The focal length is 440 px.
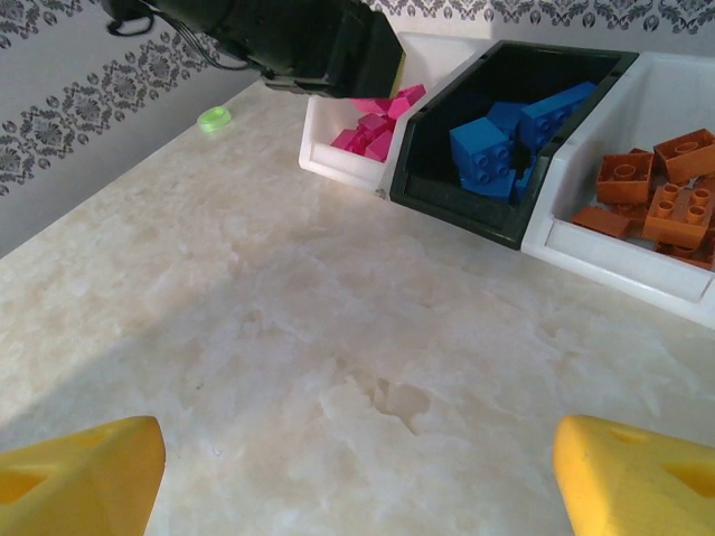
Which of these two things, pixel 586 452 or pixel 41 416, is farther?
pixel 41 416

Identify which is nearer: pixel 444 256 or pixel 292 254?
pixel 444 256

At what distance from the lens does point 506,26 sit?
0.528 m

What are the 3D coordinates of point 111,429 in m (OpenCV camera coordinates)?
(-0.047, 0.031, 0.083)

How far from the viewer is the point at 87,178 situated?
630 millimetres

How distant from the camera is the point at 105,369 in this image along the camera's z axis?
1.210 feet

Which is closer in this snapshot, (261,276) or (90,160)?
(261,276)

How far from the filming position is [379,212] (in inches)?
16.24

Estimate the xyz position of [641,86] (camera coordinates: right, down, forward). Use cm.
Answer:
(21.4, -13.6, 32.9)

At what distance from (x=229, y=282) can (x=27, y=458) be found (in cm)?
33.5

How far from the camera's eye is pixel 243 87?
2.466ft

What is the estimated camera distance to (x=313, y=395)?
30.4 cm

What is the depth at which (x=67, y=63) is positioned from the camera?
56.6 cm

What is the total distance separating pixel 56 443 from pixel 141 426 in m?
0.014

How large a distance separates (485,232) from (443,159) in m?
0.103

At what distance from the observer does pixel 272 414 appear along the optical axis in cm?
30.3

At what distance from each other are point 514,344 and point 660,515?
0.238 meters
